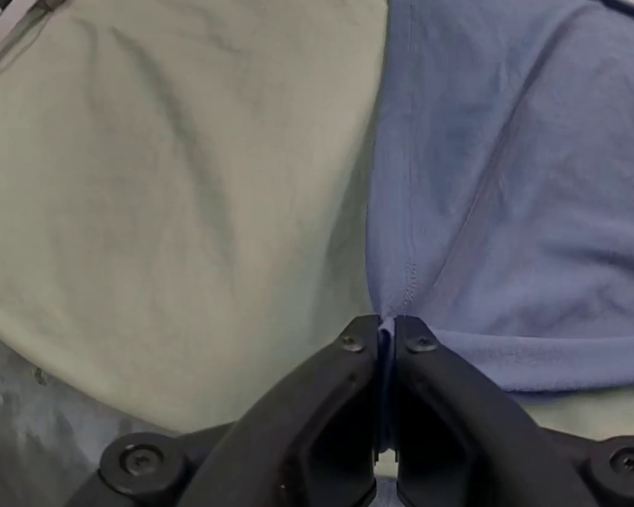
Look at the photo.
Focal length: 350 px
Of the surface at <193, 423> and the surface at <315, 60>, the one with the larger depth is the surface at <315, 60>.
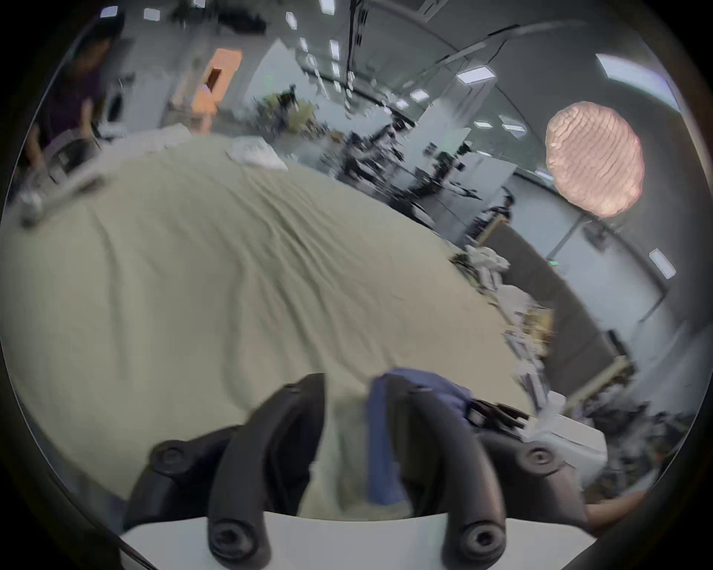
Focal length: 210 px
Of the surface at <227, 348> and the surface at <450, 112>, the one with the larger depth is the surface at <450, 112>.
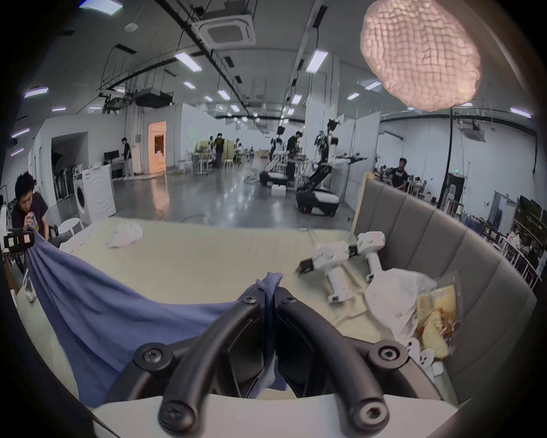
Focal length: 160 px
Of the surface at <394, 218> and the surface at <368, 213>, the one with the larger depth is the surface at <368, 213>.
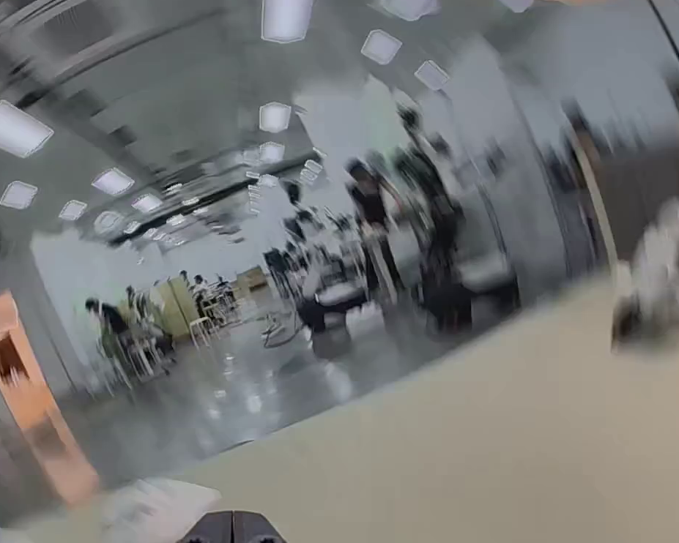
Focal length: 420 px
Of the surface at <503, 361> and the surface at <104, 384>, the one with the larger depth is the surface at <104, 384>.
